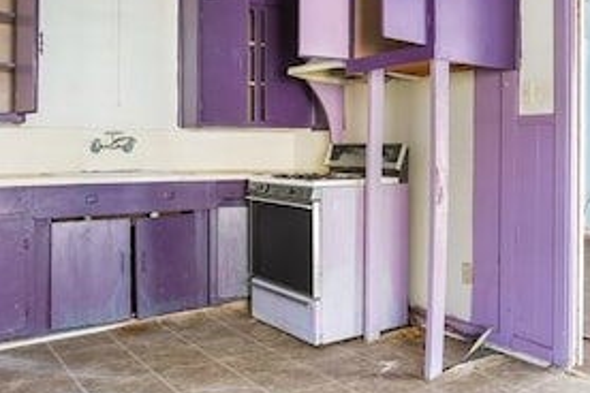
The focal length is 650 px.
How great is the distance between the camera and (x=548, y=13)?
3005 millimetres

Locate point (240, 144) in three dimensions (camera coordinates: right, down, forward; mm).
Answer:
(-381, -408, 5035)

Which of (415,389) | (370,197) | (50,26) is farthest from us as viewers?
(50,26)

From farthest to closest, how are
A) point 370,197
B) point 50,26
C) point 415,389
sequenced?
point 50,26 > point 370,197 > point 415,389

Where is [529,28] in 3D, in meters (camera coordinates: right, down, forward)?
(1.20, -0.86, 3.11)

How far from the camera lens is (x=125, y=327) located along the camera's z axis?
4075mm

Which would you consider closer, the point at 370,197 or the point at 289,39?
the point at 370,197

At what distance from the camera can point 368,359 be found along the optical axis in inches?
130

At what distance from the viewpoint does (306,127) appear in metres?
4.96

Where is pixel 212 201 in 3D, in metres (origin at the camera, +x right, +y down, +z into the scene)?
(-0.50, 0.02, 4.35)

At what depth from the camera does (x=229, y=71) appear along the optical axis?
4.64 meters

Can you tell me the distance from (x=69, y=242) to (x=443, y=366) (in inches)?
87.0

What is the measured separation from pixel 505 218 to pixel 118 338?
2.24 metres

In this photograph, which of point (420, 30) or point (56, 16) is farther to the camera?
point (56, 16)

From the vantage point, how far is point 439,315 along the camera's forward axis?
2.99 metres

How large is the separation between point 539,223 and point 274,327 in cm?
169

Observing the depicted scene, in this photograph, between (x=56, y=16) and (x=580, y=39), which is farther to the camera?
(x=56, y=16)

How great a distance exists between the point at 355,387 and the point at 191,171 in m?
2.29

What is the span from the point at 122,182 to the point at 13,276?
0.74 m

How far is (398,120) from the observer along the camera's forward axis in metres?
4.10

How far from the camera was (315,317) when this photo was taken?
11.7 feet

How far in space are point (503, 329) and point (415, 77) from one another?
1.58 meters

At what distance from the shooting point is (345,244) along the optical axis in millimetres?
3635
